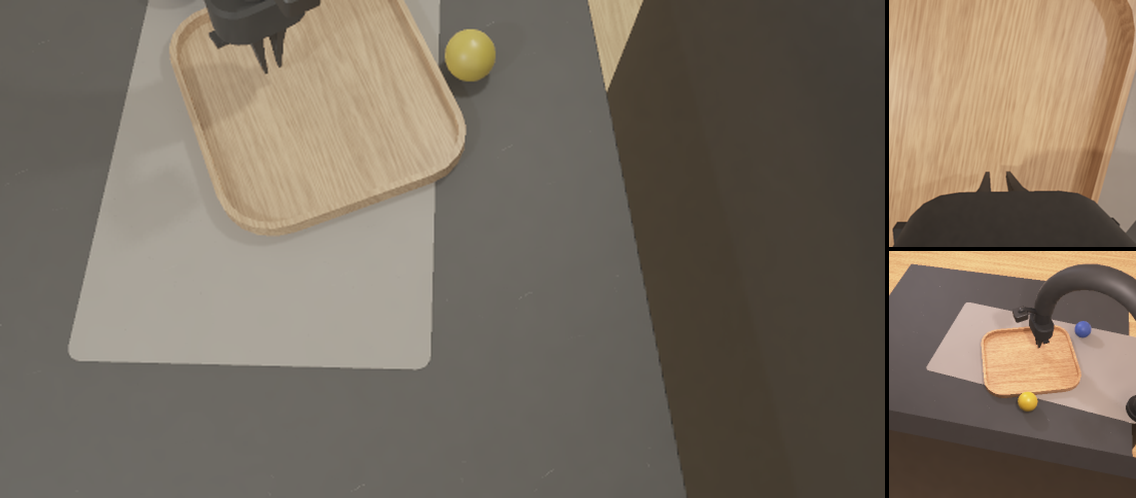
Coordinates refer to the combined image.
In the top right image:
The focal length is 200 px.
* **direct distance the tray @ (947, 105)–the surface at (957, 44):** 0.05 m.
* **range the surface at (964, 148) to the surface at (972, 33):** 0.10 m.
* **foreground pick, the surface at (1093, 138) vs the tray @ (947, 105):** The tray @ (947, 105).
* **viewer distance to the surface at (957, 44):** 0.17 m.
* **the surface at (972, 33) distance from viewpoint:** 0.17 m.
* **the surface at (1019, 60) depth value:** 0.18 m.
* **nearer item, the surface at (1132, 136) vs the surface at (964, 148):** The surface at (964, 148).
